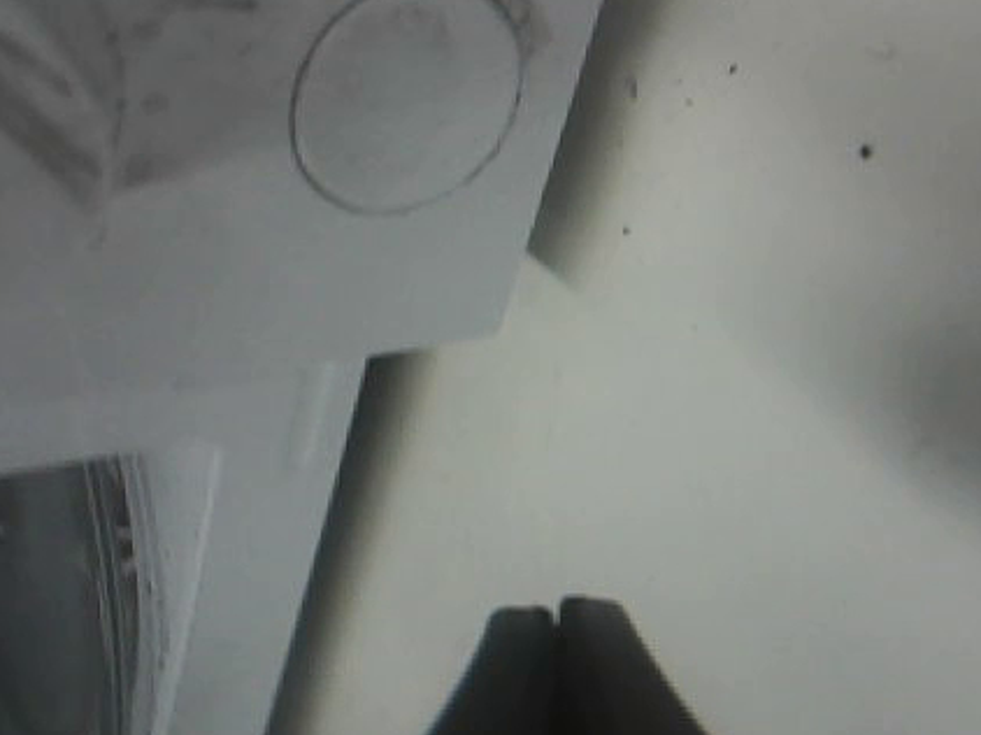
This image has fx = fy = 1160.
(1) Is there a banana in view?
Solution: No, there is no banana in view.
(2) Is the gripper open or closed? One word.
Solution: Closed
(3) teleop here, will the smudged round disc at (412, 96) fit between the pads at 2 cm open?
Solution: No.
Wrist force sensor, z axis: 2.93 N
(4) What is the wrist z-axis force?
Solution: The wrist z-axis force is 2.93 N.
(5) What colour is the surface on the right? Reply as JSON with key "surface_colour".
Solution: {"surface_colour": "off-white"}
